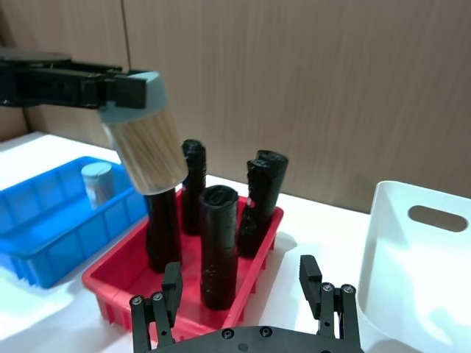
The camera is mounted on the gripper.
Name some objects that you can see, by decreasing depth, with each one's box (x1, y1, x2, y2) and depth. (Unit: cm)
1. blue plastic basket: [0, 157, 146, 288], 49.3 cm
2. black cylinder: [182, 140, 206, 235], 44.6 cm
3. white plastic bin: [358, 182, 471, 353], 41.7 cm
4. black cylinder: [238, 151, 288, 258], 39.5 cm
5. black cylinder: [145, 189, 182, 273], 38.9 cm
6. red plastic basket: [82, 197, 283, 340], 37.5 cm
7. black cylinder: [200, 185, 238, 310], 30.2 cm

